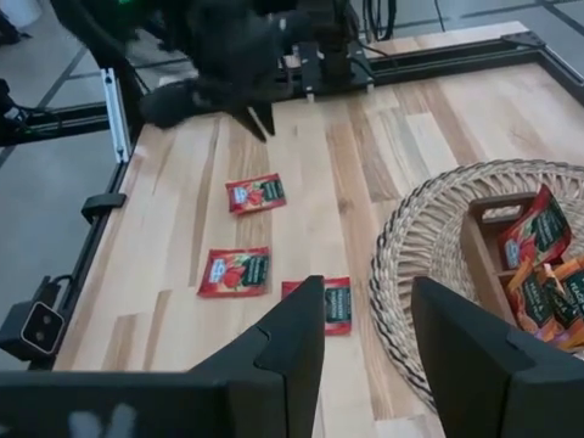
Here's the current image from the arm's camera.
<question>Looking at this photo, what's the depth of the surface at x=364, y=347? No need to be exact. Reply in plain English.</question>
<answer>It's roughly 377 mm from the lens.</answer>
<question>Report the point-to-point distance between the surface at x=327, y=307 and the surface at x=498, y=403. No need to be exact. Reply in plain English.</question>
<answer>Roughly 356 mm.</answer>
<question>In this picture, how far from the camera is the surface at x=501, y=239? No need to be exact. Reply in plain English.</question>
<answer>Depth: 395 mm.</answer>
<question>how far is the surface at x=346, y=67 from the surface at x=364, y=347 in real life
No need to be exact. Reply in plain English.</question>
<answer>493 mm or so.</answer>
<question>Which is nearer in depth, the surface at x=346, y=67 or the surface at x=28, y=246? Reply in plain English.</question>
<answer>The surface at x=346, y=67 sits closer.</answer>
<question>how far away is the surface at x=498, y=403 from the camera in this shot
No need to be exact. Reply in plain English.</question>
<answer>Around 59 mm.</answer>
